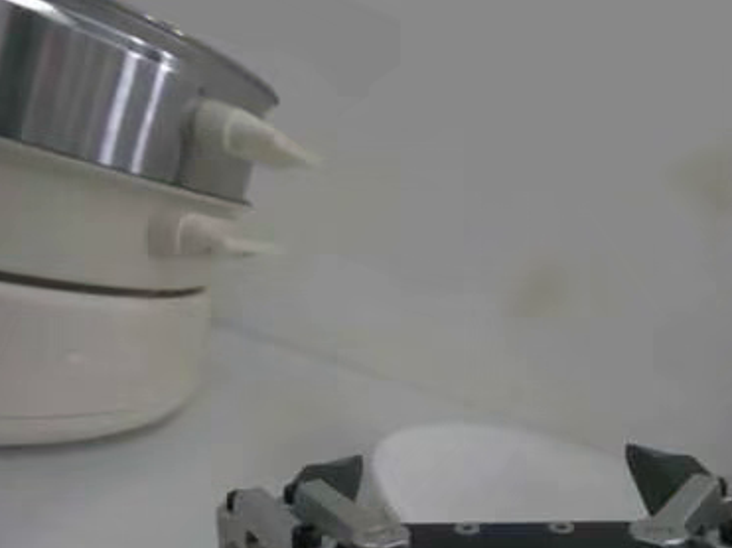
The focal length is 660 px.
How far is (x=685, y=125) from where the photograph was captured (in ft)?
2.16

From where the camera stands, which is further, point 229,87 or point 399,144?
point 399,144

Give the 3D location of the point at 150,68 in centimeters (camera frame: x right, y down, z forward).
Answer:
(-10.2, -9.9, 34.1)

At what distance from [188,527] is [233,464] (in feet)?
0.28

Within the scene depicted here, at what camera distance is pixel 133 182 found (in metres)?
0.34

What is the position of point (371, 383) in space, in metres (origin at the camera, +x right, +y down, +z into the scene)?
(0.008, 0.114, 0.684)

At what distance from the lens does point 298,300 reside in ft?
2.44

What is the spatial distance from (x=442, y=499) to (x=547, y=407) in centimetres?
32.8

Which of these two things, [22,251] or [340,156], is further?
[340,156]

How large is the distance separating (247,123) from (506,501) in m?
0.30

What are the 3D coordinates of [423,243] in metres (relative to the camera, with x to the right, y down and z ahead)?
(0.064, -0.033, 0.716)

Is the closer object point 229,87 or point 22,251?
point 22,251

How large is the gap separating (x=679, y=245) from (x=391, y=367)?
0.34 metres

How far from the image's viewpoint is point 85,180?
0.33 meters

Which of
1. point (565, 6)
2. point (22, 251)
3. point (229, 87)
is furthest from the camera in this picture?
point (565, 6)

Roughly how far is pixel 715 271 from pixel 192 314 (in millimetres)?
533

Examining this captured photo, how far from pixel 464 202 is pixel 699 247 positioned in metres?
0.26

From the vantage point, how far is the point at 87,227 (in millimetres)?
342

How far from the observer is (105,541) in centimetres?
29.6

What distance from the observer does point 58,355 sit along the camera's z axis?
0.35 m

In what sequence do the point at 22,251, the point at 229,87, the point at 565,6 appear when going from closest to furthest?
the point at 22,251, the point at 229,87, the point at 565,6

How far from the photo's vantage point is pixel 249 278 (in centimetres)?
75.1

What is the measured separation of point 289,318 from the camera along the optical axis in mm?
745
